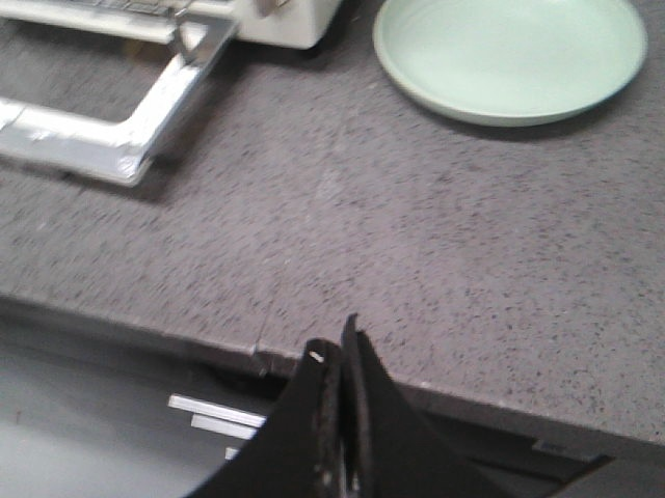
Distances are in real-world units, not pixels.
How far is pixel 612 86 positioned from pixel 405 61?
15.0cm

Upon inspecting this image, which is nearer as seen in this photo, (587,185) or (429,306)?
(429,306)

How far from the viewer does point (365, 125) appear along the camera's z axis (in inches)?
15.29

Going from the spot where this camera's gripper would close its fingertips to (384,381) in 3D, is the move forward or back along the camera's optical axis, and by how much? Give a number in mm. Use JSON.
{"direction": "back", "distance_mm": 25}

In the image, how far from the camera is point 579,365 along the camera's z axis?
0.274m

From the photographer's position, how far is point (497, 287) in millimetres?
304

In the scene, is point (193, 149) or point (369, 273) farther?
point (193, 149)

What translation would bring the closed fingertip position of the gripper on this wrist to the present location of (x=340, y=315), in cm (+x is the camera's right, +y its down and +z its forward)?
(0.3, 1.5, 18.4)

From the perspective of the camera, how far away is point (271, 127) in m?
0.394

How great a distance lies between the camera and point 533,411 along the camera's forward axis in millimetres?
263

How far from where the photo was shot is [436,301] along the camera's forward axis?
30.1 centimetres

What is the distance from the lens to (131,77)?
0.438m

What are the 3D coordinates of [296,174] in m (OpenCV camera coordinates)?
(-0.023, -0.045, 0.365)

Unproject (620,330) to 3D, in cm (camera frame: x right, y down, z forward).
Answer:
(16.0, 5.1, 28.3)

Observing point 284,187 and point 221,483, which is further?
point 284,187

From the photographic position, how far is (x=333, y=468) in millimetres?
84

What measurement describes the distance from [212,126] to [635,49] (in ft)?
1.043

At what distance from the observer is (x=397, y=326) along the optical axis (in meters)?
0.294

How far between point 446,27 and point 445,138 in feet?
0.409

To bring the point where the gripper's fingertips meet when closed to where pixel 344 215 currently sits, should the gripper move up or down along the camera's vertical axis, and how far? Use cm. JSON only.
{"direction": "up", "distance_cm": 4.6}

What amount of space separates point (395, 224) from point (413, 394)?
0.357ft

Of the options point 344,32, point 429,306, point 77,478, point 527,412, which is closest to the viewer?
point 527,412

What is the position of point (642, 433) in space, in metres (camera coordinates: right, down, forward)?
(0.154, 0.096, 0.253)

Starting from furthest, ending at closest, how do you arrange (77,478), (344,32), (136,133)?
1. (77,478)
2. (344,32)
3. (136,133)

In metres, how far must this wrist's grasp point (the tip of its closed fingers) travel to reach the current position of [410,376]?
0.171

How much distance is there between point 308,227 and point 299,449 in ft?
0.883

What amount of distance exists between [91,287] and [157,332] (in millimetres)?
55
